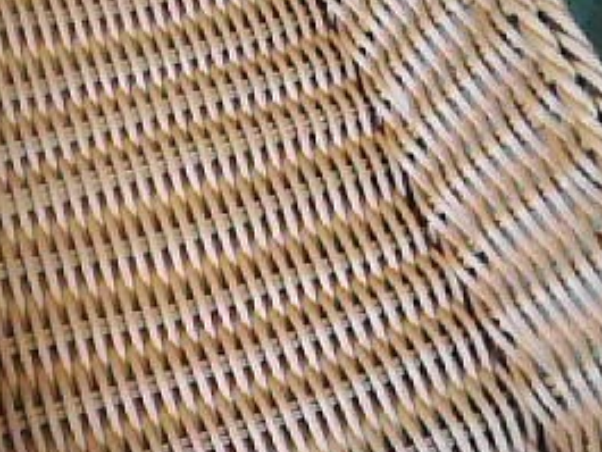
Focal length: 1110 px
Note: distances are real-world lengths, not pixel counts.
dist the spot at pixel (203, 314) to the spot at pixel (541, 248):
9cm
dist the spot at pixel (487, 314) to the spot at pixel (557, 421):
4cm
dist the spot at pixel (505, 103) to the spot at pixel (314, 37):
7cm
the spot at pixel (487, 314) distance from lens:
32cm
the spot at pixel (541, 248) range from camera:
30cm
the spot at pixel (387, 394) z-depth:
30cm
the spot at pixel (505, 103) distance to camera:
31cm
